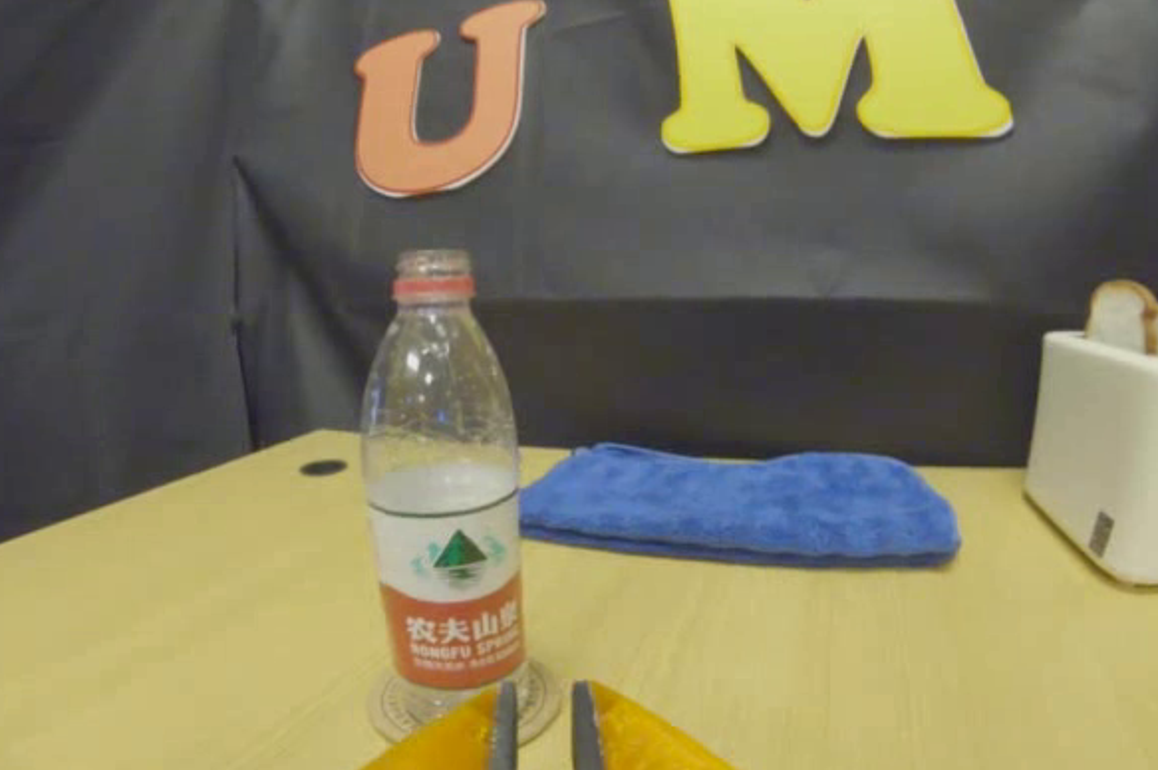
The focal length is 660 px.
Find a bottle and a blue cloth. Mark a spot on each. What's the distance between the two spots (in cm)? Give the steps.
Bottle: pixel (434, 409), depth ≈ 23.0 cm
Blue cloth: pixel (813, 509), depth ≈ 45.3 cm
Difference in the image plane ≈ 25.1 cm
Depth difference = 45.3 − 23.0 = 22.3 cm
Total distance = √(difference in the image plane² + depth difference²) = √(25.1² + 22.3²) = 33.6 cm
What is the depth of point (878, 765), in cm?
21.5
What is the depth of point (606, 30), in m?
0.637
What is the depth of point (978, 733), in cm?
21.5
